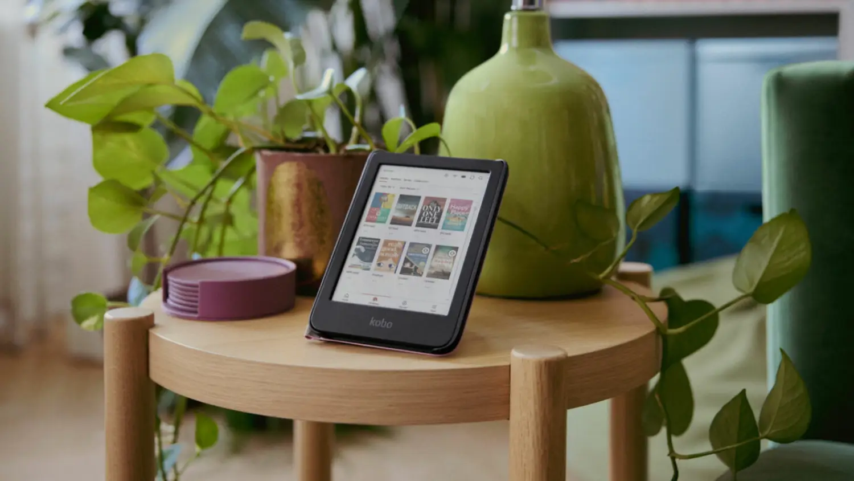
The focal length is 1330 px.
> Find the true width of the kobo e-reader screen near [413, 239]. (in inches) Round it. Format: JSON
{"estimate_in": 4}
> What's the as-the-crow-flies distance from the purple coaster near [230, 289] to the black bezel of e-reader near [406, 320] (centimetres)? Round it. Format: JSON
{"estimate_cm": 17}
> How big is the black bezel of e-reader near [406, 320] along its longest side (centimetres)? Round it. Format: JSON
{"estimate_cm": 17}
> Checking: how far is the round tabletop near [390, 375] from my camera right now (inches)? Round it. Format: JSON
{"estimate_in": 38}
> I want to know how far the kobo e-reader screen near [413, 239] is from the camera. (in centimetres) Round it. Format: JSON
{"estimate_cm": 108}
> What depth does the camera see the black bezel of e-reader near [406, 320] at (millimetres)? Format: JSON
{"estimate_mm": 1030}
